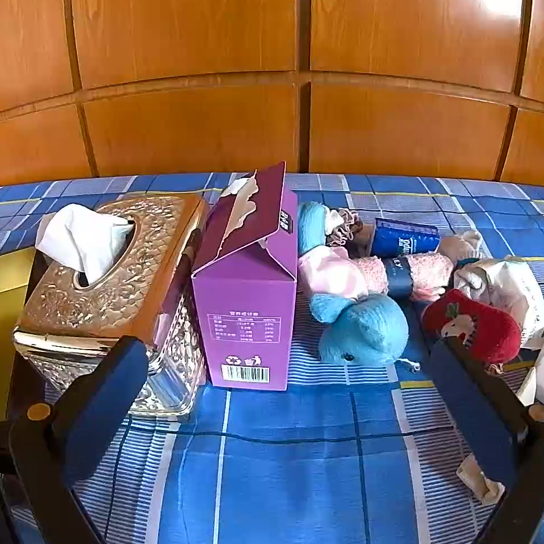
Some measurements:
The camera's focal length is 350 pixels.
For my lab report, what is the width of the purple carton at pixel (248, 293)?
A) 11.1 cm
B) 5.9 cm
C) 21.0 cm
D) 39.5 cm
B) 5.9 cm
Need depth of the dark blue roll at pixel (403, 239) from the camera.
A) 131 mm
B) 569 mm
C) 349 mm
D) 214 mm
C) 349 mm
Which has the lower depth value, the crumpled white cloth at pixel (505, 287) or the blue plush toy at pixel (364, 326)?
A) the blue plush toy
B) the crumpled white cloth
A) the blue plush toy
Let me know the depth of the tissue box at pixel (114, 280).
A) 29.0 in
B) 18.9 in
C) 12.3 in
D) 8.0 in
D) 8.0 in
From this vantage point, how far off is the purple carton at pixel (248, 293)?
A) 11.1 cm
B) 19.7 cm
B) 19.7 cm
